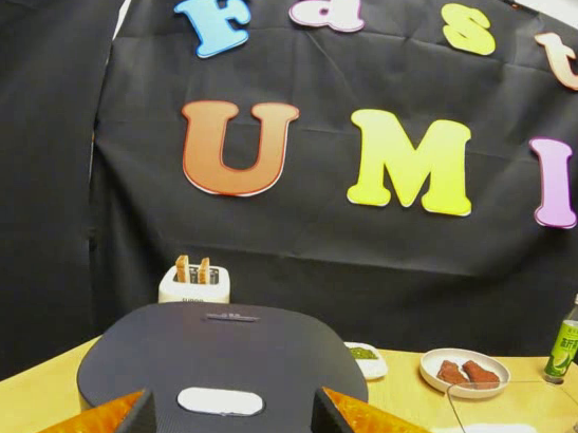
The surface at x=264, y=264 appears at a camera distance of 0.79 m.
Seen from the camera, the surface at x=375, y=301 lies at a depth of 0.78 m.
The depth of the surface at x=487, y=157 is 0.78 m.
